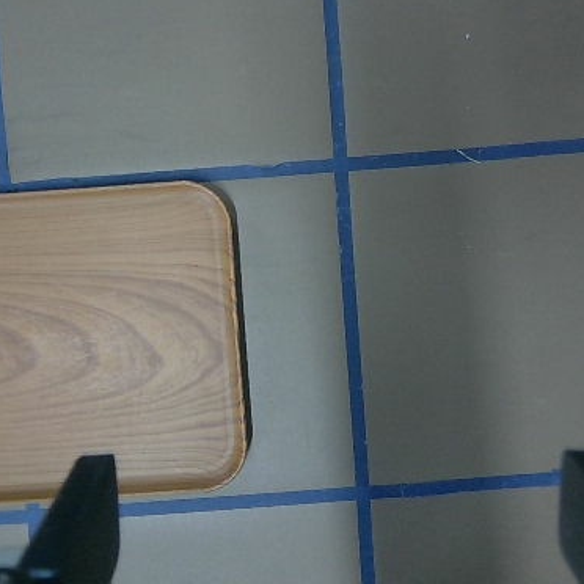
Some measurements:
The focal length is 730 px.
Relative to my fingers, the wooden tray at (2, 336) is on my left.
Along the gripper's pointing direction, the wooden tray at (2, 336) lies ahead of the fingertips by 36.2 cm.
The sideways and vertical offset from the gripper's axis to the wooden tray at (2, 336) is 21.6 cm left and 7.6 cm down.
